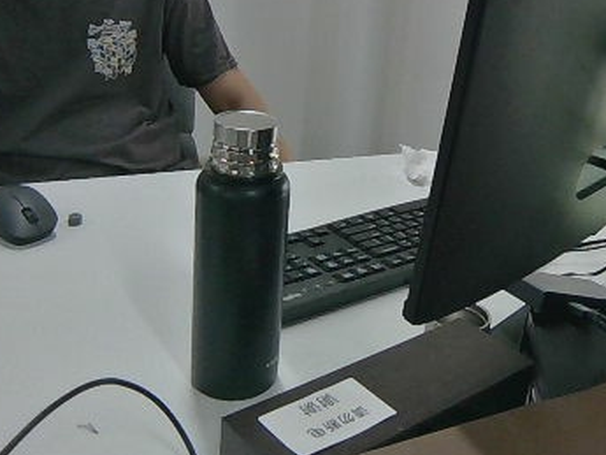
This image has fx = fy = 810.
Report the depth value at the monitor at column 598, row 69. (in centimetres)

I'd say 59.1 centimetres.

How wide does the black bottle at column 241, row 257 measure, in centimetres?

Best guess: 6.7 centimetres.

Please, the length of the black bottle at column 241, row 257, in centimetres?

Around 23.4 centimetres long.

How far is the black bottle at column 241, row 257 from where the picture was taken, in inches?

Depth: 23.9 inches.

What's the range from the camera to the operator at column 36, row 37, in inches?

Looks like 49.1 inches.

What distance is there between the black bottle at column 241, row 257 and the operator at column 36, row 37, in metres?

That's roughly 0.829 metres.

